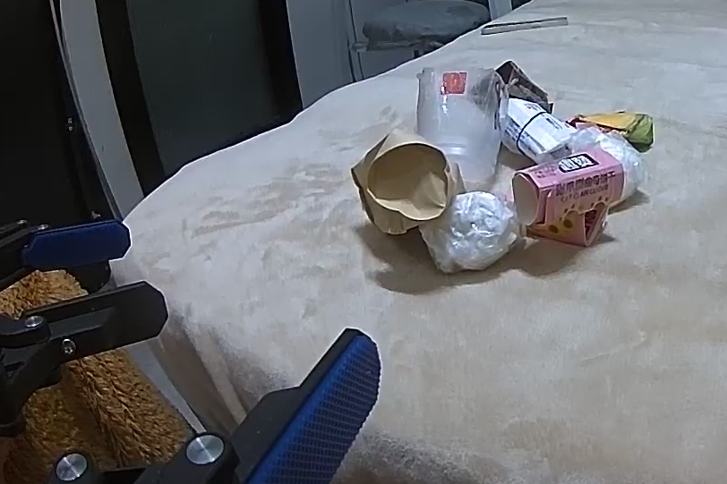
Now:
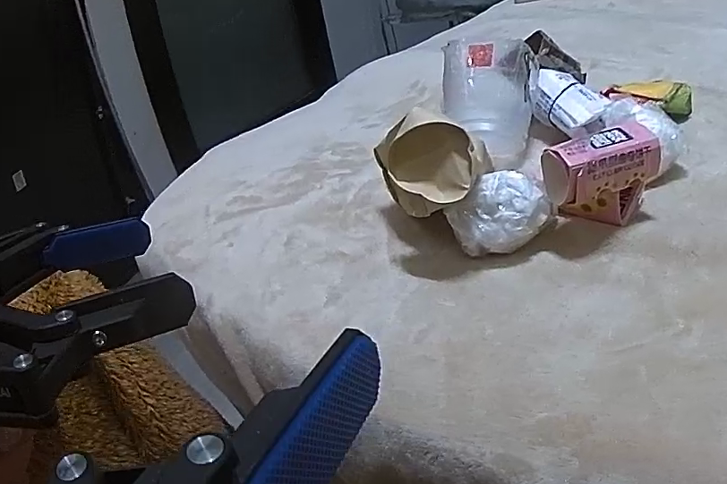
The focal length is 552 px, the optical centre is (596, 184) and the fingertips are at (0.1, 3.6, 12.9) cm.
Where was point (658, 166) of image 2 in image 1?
[621, 192]
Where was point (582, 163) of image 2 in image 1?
[551, 185]
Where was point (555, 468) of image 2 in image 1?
[527, 469]
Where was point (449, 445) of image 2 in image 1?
[425, 449]
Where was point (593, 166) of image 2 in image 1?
[561, 189]
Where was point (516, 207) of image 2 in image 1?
[488, 226]
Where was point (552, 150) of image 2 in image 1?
[523, 173]
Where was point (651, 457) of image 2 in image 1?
[618, 460]
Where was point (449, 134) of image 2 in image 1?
[426, 155]
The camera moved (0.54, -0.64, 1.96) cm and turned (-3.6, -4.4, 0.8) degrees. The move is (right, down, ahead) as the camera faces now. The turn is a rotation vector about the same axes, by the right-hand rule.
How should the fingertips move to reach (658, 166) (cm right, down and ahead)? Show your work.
Same point in image 1: (621, 192)
Lens distortion: small
Without the rotation = (621, 192) rotated by (3.6, 4.4, -0.8) degrees = (664, 157)
Parallax in y = 157 - 166 = -9 px, too small to triangulate
Depth ≈ 32.2 cm
Right of the camera = (x - centre x) · depth / focal length = (658 - 596) · 32.2 / 552 = 3.6 cm
Down from the camera = (y - centre y) · depth / focal length = (166 - 184) · 32.2 / 552 = -1.1 cm
Offset = (right, down, depth) - fingertips = (3.6, -1.1, 32.2) - (0.1, 3.6, 12.9) = (3.5, -4.7, 19.3) cm
Between the fingers? no
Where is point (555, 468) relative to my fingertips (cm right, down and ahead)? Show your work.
Same point in image 1: (527, 469)
Lens distortion: too large to triangulate
Depth ≈ 21.1 cm
Right of the camera ≈ -1.7 cm
Down from the camera ≈ 12.0 cm
Offset = (right, down, depth) - fingertips = (-1.7, 12.0, 21.1) - (0.1, 3.6, 12.9) = (-1.8, 8.4, 8.2) cm
Between the fingers? no
